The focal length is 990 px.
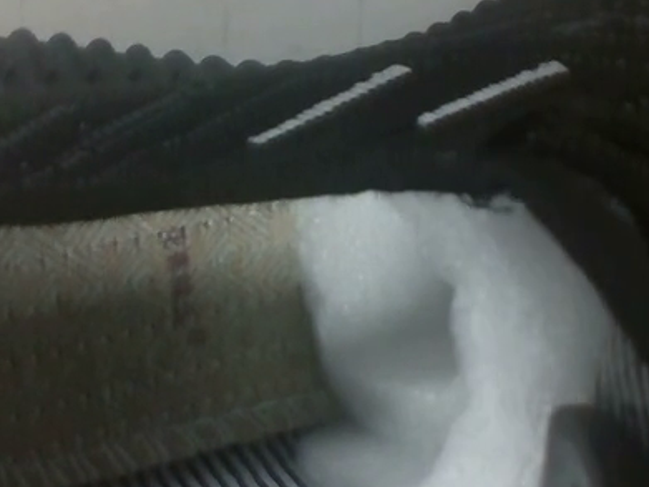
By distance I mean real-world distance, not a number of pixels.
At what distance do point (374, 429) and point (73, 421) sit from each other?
0.048 m

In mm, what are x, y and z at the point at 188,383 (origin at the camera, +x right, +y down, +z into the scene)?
(-22, 23, 163)

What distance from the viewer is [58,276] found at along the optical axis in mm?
151

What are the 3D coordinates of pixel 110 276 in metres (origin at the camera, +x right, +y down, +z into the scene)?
(-0.033, 0.005, 0.154)

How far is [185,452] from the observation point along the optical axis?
16.5 cm

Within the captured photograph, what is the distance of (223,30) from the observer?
0.580 ft

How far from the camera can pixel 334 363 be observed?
165mm

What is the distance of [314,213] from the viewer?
0.527 feet

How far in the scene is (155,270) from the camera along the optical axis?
156 mm

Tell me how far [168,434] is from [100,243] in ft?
0.116

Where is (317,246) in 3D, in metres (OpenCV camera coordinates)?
(-0.001, 0.001, 0.162)

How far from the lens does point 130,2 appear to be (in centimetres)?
17.0

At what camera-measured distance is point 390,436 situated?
15.5 cm

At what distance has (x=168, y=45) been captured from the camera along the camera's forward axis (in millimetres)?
174

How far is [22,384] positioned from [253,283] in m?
0.040

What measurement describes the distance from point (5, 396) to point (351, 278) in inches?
2.27

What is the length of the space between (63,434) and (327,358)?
0.148 feet

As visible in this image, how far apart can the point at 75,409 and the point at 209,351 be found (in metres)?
0.024
